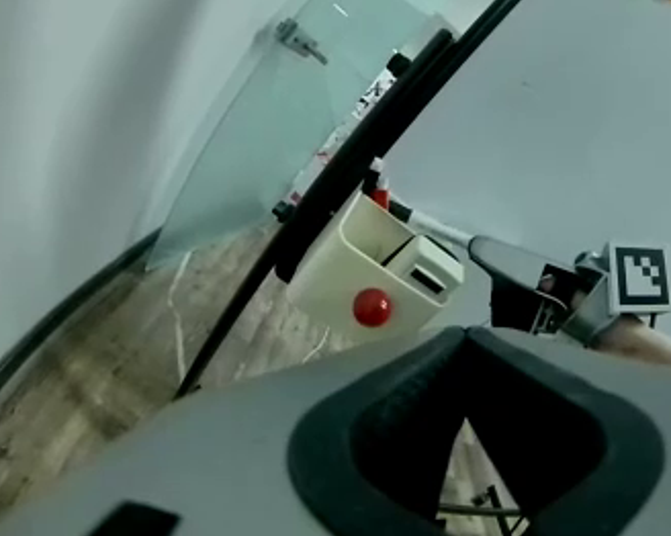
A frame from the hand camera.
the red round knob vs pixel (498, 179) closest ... red round knob
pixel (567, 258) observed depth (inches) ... 13
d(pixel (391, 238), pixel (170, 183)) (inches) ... 39
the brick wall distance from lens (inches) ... no brick wall in this image
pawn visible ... no
